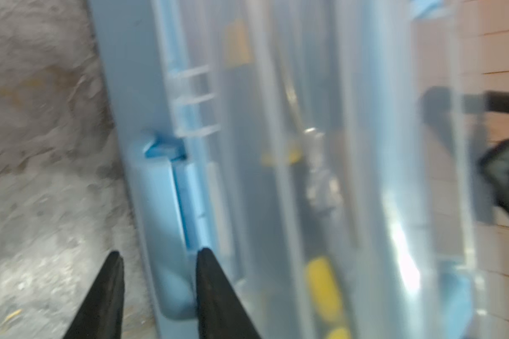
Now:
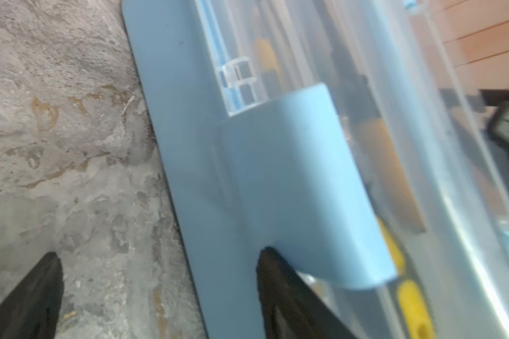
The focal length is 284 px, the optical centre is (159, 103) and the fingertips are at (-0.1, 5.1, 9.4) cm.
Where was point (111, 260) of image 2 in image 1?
[58, 257]
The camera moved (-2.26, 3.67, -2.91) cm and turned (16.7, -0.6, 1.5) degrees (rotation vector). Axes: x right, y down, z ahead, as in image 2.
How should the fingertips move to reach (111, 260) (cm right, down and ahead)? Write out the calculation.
Match in image 1: (58, 257)
Lens distortion: small
With the camera's turn undone = (58, 257) rotated by (-16.7, 0.6, -1.5) degrees = (43, 391)
Disparity in y = 391 - 260 = 131 px
Pixels from centre = 391 - 103 = 288 px
Depth = (focal length * move down - pixels from centre * move ahead) / disparity = (284 * 3.67 - 288 * (-2.91)) / 131 = (1042.28 - (-838.08)) / 131 = 1880.36 / 131 = 14.4 cm
Right of the camera ~ -2.5 cm
Down from the camera ~ 7.4 cm
From the fingertips = (right, down, depth) - fingertips = (-2.5, 7.4, 14.4) - (-0.1, 5.1, 9.4) = (-2.4, 2.3, 5.0) cm
Between the fingers? no
